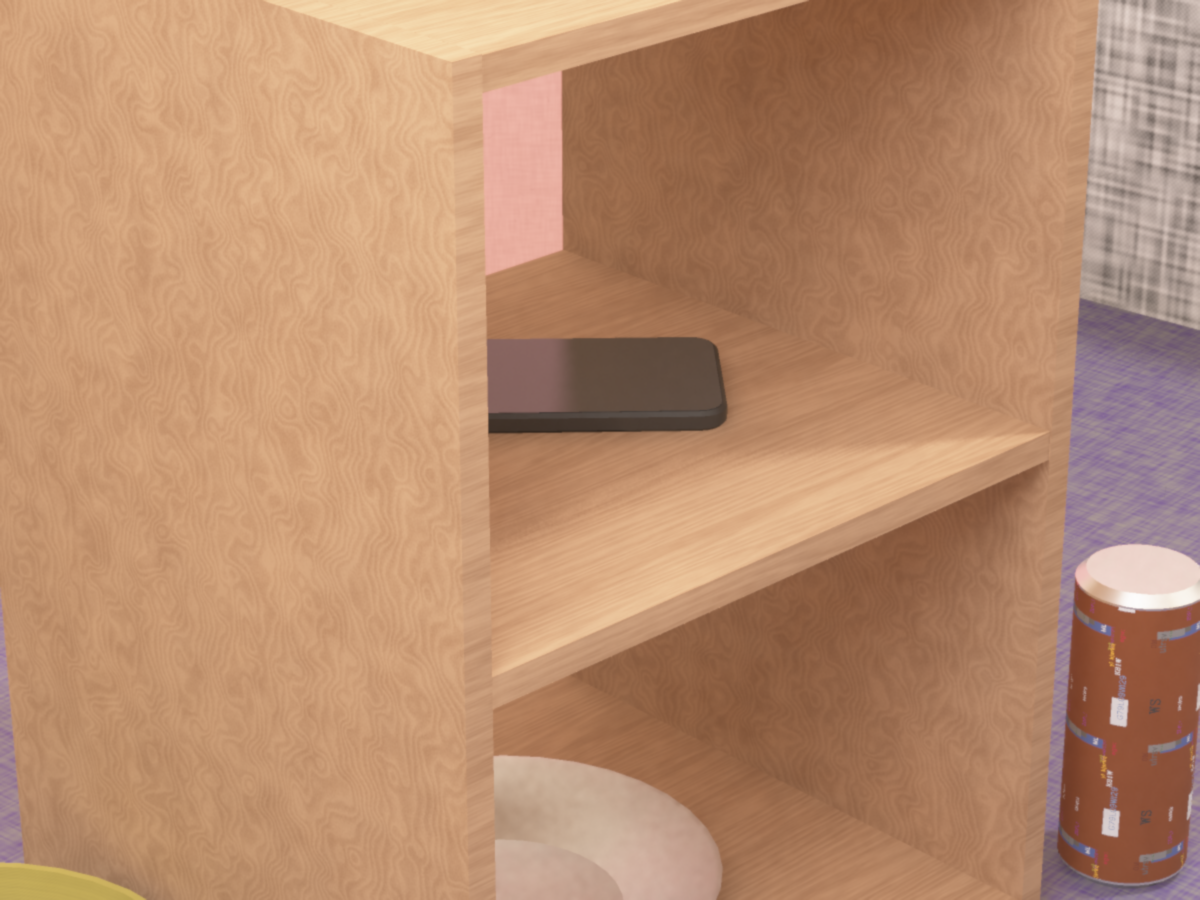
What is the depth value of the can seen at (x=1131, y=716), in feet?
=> 4.1 feet from the camera.
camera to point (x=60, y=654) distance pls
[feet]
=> It's 3.9 feet away.
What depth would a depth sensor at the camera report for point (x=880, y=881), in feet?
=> The camera is 4.2 feet from point (x=880, y=881).
